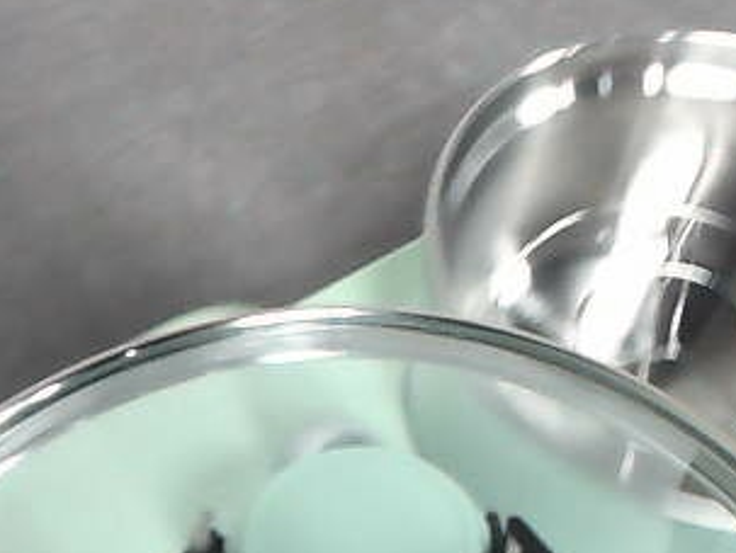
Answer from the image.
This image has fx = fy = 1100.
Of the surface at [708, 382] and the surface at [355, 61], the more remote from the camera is the surface at [355, 61].
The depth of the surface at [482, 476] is 24.3 centimeters.
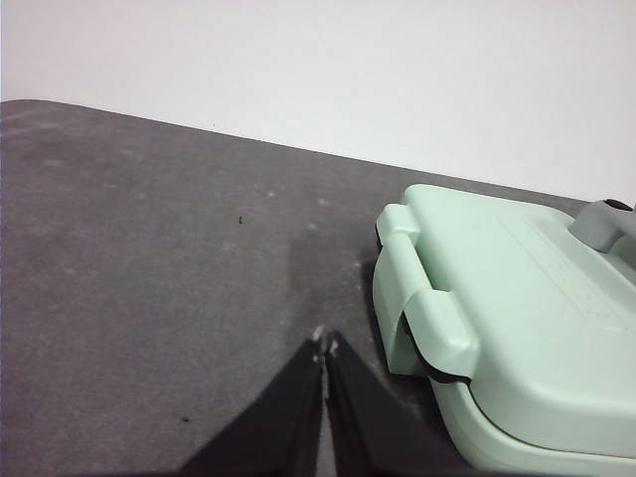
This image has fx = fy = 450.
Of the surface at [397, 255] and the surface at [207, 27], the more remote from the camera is the surface at [207, 27].
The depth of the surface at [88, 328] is 29.3 centimeters.
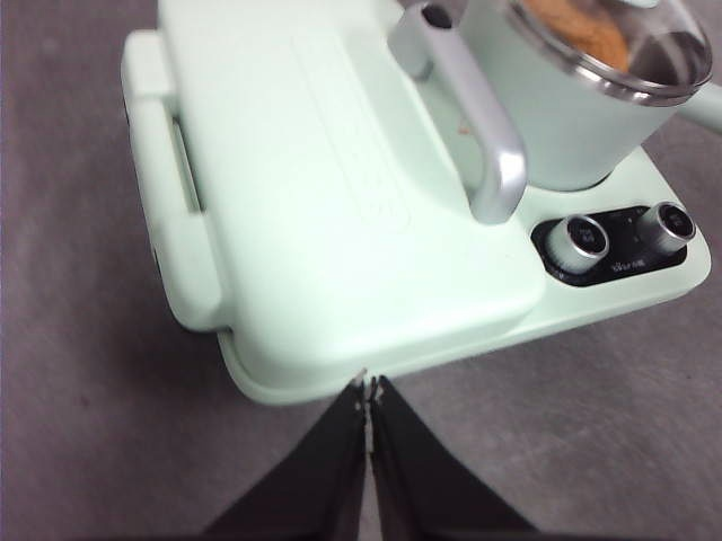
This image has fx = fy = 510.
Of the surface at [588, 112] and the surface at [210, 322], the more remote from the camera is the surface at [588, 112].
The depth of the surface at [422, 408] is 31.2 centimeters.
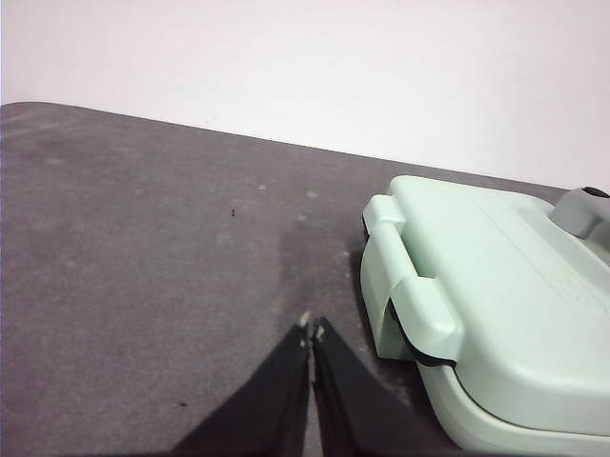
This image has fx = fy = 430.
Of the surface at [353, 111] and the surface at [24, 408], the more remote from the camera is the surface at [353, 111].
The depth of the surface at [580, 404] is 20.5 centimeters.
